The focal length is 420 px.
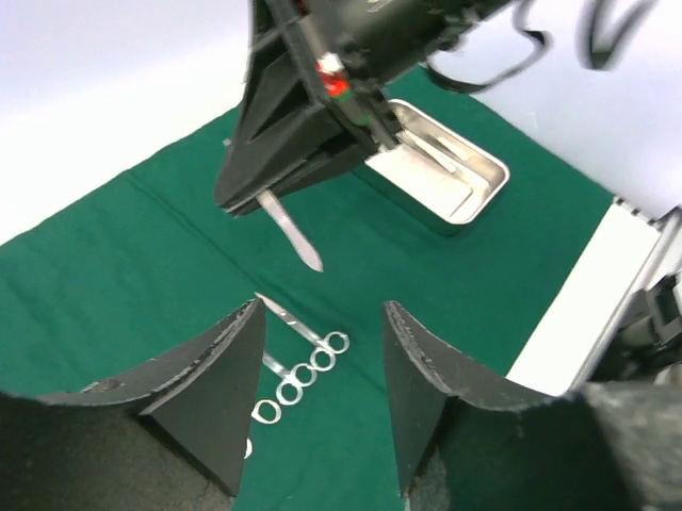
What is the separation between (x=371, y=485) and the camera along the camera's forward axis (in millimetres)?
442

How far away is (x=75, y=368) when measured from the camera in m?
0.470

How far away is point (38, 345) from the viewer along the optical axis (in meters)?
0.478

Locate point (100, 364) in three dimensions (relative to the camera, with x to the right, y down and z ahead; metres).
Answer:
(-0.272, 0.119, 0.475)

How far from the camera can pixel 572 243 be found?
642 mm

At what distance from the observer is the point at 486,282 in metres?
0.587

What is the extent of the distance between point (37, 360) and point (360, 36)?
0.498m

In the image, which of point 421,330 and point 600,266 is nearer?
point 421,330

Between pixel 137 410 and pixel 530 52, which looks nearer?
pixel 137 410

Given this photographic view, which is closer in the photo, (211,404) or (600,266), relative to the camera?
(211,404)

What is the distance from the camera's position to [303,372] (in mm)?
497

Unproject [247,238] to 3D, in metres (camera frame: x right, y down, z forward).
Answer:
(-0.126, -0.030, 0.582)

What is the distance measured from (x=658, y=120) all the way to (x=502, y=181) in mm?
263

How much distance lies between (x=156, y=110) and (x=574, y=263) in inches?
27.72

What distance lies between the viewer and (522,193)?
0.686m

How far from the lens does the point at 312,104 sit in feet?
0.614

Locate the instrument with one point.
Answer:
[290, 228]

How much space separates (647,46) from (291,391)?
692 mm
